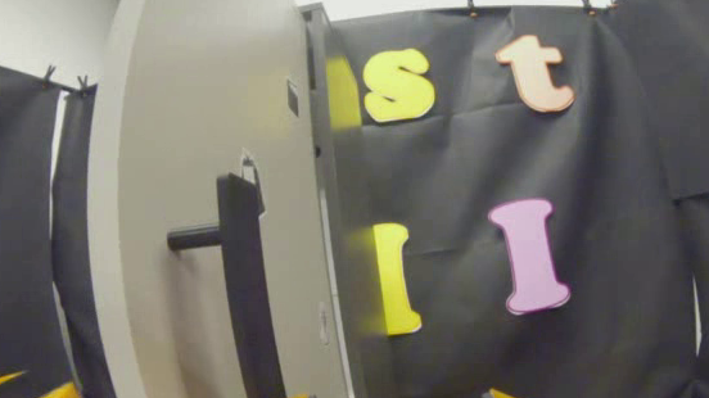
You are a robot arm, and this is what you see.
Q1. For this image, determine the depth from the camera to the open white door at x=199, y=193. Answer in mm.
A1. 187

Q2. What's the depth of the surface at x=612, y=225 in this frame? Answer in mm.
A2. 820

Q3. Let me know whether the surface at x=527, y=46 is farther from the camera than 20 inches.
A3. Yes.

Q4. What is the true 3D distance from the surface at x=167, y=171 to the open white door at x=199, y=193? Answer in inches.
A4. 1.1

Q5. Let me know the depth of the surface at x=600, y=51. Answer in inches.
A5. 35.8

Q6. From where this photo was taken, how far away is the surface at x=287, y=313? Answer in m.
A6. 0.287

